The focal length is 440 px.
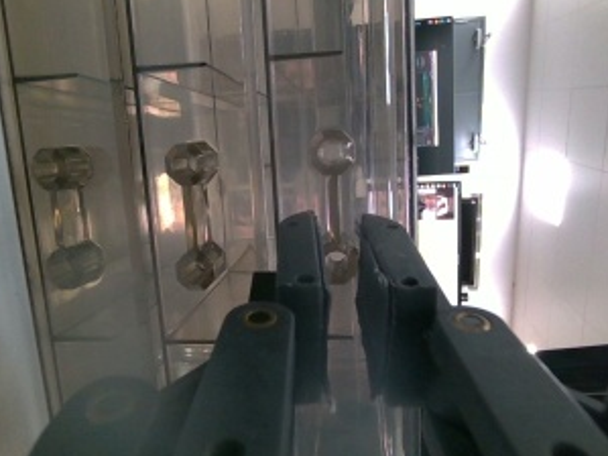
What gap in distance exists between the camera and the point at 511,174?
9.692 feet

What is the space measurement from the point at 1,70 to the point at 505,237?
10.982ft

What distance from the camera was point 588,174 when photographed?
2543mm

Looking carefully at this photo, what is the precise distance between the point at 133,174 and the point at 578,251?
308.4 centimetres

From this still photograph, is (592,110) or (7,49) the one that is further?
(592,110)

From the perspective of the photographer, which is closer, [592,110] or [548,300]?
[592,110]

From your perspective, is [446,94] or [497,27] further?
[497,27]

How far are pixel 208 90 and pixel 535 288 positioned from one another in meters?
3.41

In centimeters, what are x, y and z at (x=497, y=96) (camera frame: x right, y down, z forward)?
(120.7, -82.2, 276.6)

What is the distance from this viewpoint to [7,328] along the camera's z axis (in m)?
0.11

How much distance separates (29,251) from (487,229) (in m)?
3.23

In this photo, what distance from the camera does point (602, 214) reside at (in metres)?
2.49

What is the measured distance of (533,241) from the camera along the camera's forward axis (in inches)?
119.16

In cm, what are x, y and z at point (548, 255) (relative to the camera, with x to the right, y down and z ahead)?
(160.0, 18.0, 291.5)

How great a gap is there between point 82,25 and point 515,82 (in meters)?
3.09

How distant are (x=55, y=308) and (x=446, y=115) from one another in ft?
5.25

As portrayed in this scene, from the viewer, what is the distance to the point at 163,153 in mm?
92

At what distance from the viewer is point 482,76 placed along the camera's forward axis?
2634 mm

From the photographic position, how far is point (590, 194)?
2551 mm

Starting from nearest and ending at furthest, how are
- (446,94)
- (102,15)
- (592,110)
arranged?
(102,15) → (446,94) → (592,110)

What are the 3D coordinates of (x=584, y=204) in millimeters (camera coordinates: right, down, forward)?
(1643, -137, 2598)

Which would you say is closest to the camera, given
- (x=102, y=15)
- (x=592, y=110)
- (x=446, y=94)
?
(x=102, y=15)

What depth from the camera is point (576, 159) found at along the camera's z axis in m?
2.61
